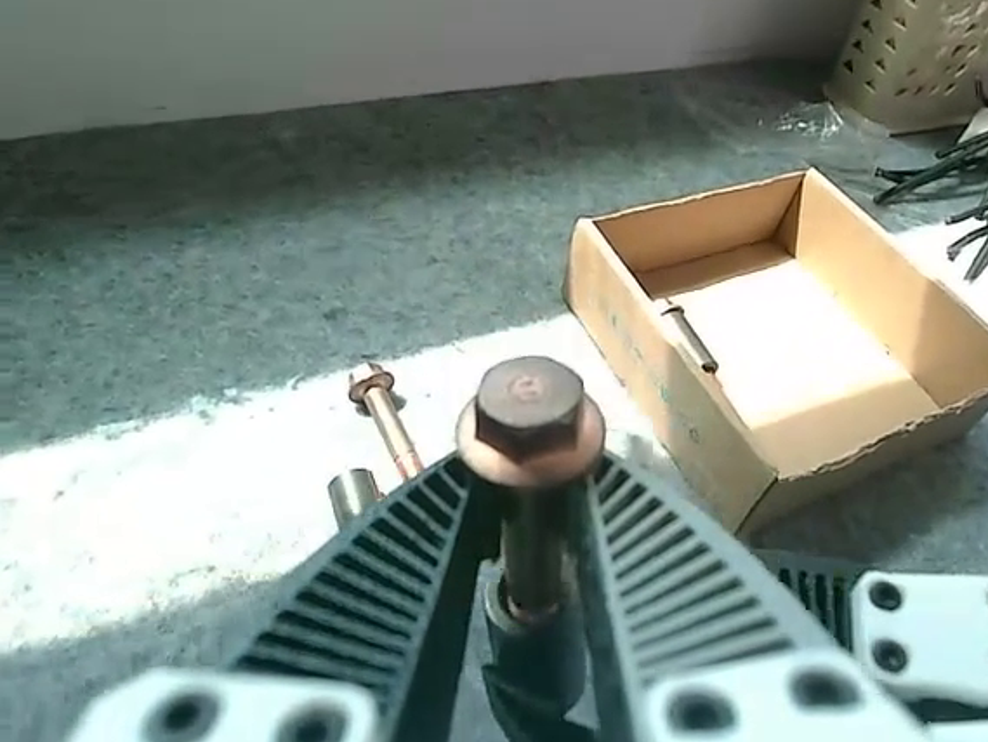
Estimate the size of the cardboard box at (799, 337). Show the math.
True size ≈ 15.7 cm
Endpoints: (703, 193), (885, 464)
Size in pixels = √((885 − 703)² + (464 − 193)²) = 326 px
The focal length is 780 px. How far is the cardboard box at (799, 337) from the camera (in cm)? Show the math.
Depth = focal length × true size / size in pixels = 780 × 15.7 / 326 = 37.6 cm
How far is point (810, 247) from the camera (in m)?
0.434
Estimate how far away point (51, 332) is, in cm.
33.5
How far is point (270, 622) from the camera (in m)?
0.085
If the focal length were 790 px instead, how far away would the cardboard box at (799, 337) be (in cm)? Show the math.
Depth = focal length × true size / size in pixels = 790 × 15.7 / 326 = 38.0 cm
